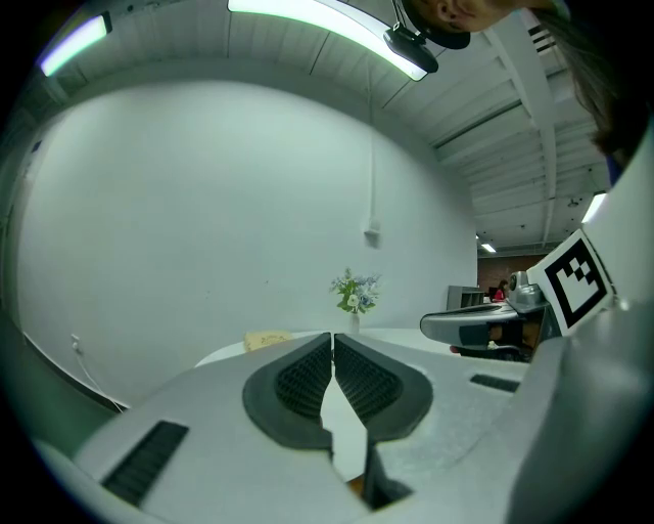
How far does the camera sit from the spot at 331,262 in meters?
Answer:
0.785
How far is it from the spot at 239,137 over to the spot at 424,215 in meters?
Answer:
1.420
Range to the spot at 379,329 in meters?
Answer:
0.838
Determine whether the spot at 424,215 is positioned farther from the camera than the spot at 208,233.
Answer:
Yes
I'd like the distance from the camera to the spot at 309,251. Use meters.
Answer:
0.738
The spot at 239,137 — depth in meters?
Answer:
0.609
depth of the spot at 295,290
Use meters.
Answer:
0.700
